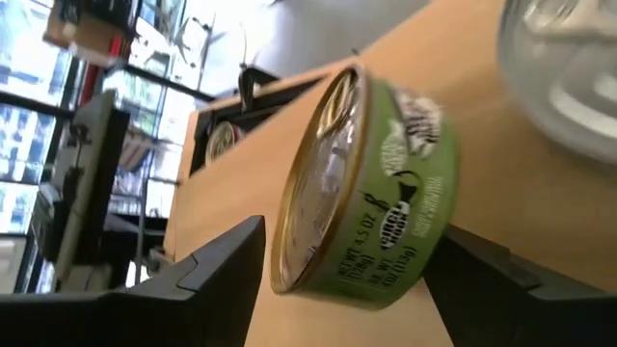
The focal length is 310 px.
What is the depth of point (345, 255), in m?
0.079
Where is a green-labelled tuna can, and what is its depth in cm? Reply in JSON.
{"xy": [367, 203], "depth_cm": 7.5}
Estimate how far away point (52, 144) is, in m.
2.766
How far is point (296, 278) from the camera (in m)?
0.088
